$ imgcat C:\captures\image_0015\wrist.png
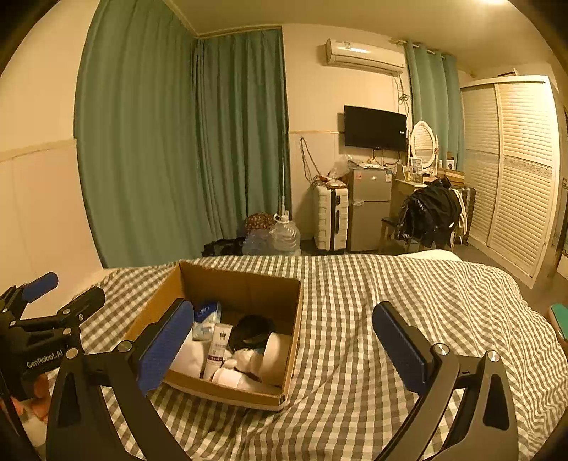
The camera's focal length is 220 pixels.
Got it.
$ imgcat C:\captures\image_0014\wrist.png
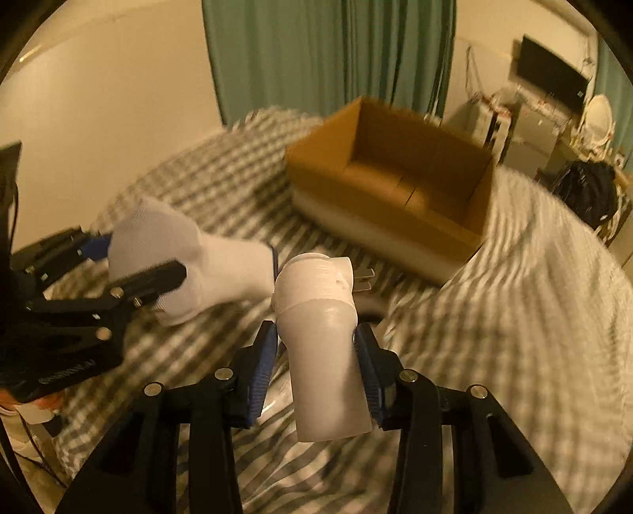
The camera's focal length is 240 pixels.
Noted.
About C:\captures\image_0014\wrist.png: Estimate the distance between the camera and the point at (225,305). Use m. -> 0.227 metres
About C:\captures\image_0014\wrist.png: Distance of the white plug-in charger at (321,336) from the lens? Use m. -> 0.097 metres
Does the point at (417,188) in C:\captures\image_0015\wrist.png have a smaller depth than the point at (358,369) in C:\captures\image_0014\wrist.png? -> no
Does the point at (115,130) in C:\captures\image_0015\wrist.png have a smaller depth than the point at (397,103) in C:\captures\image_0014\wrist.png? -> yes
